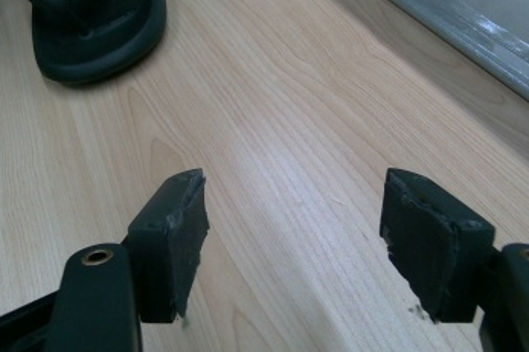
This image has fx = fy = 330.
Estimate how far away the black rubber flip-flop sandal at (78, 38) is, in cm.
26.5
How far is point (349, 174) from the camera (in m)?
0.21
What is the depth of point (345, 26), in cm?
28.0
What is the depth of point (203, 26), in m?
0.29
